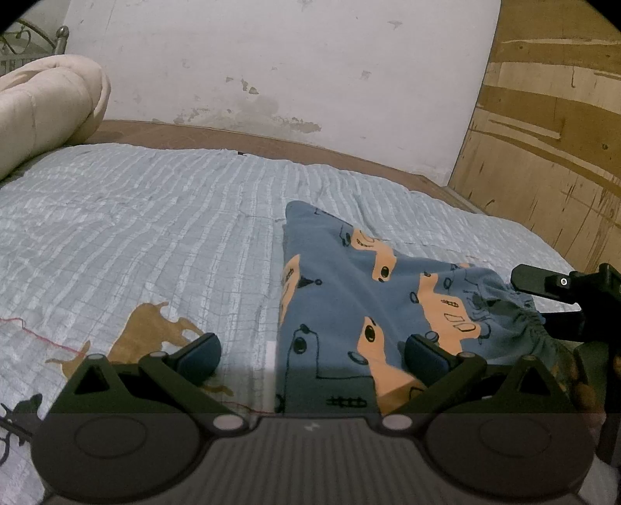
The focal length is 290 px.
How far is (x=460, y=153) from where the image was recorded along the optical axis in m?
1.298

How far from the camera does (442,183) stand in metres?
1.408

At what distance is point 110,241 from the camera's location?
18.6cm

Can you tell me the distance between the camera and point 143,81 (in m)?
0.991

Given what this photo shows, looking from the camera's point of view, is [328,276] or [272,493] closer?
[272,493]

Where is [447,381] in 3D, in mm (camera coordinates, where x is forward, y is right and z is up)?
(78, 42, -36)

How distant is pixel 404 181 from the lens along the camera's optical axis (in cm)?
105.5

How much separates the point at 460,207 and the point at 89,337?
1.081 meters

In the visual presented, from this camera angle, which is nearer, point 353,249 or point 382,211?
point 353,249

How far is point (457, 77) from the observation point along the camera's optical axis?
1.099 m

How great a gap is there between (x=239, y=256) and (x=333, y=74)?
1.248m

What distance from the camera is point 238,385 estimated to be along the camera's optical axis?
12.1 cm

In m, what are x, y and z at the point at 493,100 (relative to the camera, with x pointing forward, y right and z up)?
(1.029, 0.876, 0.818)

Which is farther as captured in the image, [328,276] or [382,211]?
[382,211]

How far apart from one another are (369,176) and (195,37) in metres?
1.159

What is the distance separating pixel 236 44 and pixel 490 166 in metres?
1.277

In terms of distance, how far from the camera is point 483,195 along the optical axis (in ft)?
3.656

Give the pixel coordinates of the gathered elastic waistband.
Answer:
(536,330)
